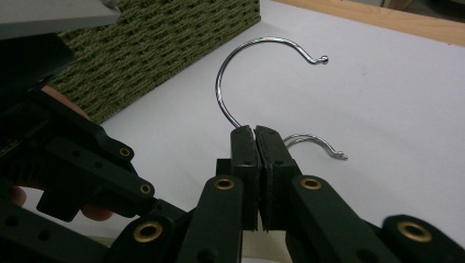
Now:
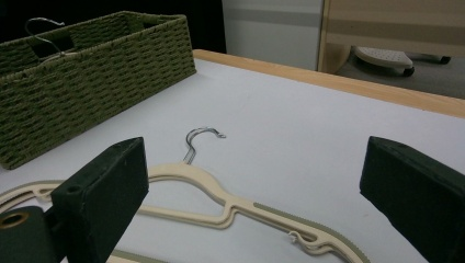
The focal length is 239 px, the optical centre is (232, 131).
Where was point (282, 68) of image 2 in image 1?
[394, 15]
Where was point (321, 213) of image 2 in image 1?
out of view
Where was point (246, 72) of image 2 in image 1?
[343, 23]
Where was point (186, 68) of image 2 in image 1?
[248, 14]
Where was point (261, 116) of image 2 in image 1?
[402, 116]
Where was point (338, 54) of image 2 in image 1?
out of view
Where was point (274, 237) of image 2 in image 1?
out of view
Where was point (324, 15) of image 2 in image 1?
out of view
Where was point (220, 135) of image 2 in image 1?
[338, 154]
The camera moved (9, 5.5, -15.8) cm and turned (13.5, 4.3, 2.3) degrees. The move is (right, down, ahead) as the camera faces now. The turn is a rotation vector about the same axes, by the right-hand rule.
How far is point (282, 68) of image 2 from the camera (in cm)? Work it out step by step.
Same point in image 1: (394, 15)
Lens distortion: small
With the camera's turn undone = (394, 15) rotated by (-13.5, -4.3, -2.3) degrees = (355, 77)
Disparity in x = 355 − 282 = 73 px
Pixels from centre = 355 − 232 = 123 px
Depth = (focal length × move right − pixels from centre × move ahead) ÷ disparity = (239 × 9 − 123 × (-15.8)) ÷ 73 = (2151 − (-1943.4)) ÷ 73 = 4094.4 ÷ 73 = 56.1 cm
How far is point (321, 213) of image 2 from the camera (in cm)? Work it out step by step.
Same point in image 1: out of view, so can't triangulate
Estimated depth ≈ 23.6 cm
